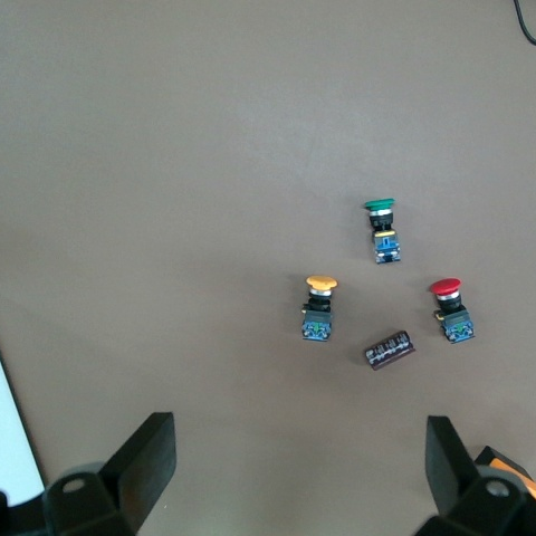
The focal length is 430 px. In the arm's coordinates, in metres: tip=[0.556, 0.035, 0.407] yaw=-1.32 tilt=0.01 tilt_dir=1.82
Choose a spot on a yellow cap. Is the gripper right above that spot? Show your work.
Yellow cap: pixel (322, 284)
Spot straight below the gripper: (324, 282)
Gap right in the picture ≈ -0.003 m
Gap up in the picture ≈ -0.002 m
Picture right, in the arm's axes = (cos(yaw), sin(yaw)) = (cos(-1.32), sin(-1.32)) = (0.248, -0.969)
Picture up, in the arm's axes = (-sin(yaw), cos(yaw)) = (0.969, 0.248)
Move = gap right * picture right + gap up * picture up = -0.003 * (0.248, -0.969) + (-0.002) * (0.969, 0.248) = (-0.003, 0.002) m
Target = tip + move = (0.556, 0.035) + (-0.003, 0.002) = (0.553, 0.037) m
Length of the move = sqrt((-0.003)^2 + 0.002^2) = 0.004 m
Lined up (within 0.02 m)? 0.004 < 0.02, so yes
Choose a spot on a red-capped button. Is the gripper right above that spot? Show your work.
Red-capped button: pixel (446, 287)
Spot straight below the gripper: (324, 282)
Gap right in the picture ≈ 0.153 m
Gap up in the picture ≈ -0.009 m
Picture right, in the arm's axes = (cos(yaw), sin(yaw)) = (cos(-1.32), sin(-1.32)) = (0.248, -0.969)
Picture up, in the arm's axes = (-sin(yaw), cos(yaw)) = (0.969, 0.248)
Move = gap right * picture right + gap up * picture up = 0.153 * (0.248, -0.969) + (-0.009) * (0.969, 0.248) = (0.029, -0.150) m
Target = tip + move = (0.556, 0.035) + (0.029, -0.150) = (0.585, -0.115) m
Length of the move = sqrt(0.029^2 + (-0.150)^2) = 0.153 m
Lined up (within 0.02 m)? 0.153 >= 0.02, so no
